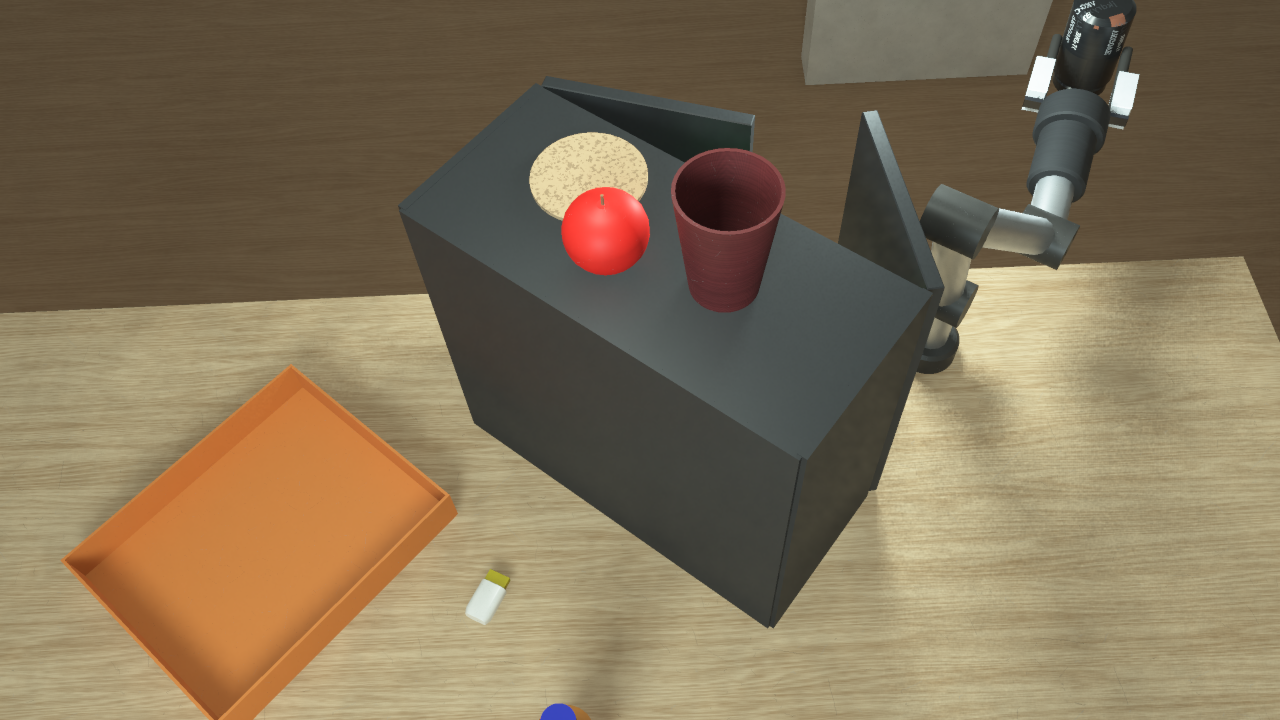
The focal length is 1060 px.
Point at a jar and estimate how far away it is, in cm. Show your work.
Location: (1092, 43)
Endpoints: (1063, 35), (1120, 53)
Span in the image = √((1120 − 1063)² + (53 − 35)²) = 60 px
Physical span ≈ 6.7 cm
Distance = focal length × physical span ÷ span in the image = 1060 × 6.7 ÷ 60 = 118.4 cm
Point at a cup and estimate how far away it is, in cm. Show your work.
Location: (726, 205)
Endpoints: (697, 302), (740, 149)
Span in the image = √((740 − 697)² + (302 − 149)²) = 159 px
Physical span ≈ 12.2 cm
Distance = focal length × physical span ÷ span in the image = 1060 × 12.2 ÷ 159 = 81.3 cm
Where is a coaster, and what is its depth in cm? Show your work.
Location: (585, 170)
Endpoints: (530, 187), (643, 158)
Span in the image = √((643 − 530)² + (187 − 158)²) = 117 px
Physical span ≈ 10.2 cm
Distance = focal length × physical span ÷ span in the image = 1060 × 10.2 ÷ 117 = 92.4 cm
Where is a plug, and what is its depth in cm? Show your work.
Location: (487, 597)
Endpoints: (475, 619), (501, 574)
Span in the image = √((501 − 475)² + (619 − 574)²) = 52 px
Physical span ≈ 5.2 cm
Distance = focal length × physical span ÷ span in the image = 1060 × 5.2 ÷ 52 = 106.0 cm
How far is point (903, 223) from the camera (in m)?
0.874
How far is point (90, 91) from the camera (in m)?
2.921
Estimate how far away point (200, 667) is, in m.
1.072
